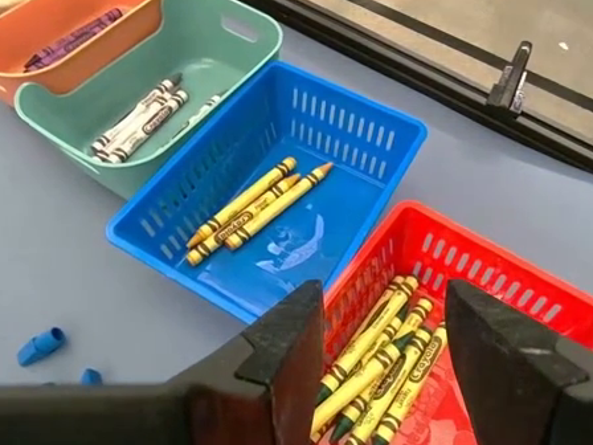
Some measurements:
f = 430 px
<question>What is the lateral distance, with direction, from the gripper tips to the red basket at pixel (546, 292)? No need to be exact. Say it as you would aloud.</question>
<answer>nine centimetres right</answer>
<question>What is the projected distance from the fingertips to the red basket at pixel (546, 292) along the approach direction? No need to be exact. Say it as you would aloud.</question>
<answer>nine centimetres</answer>
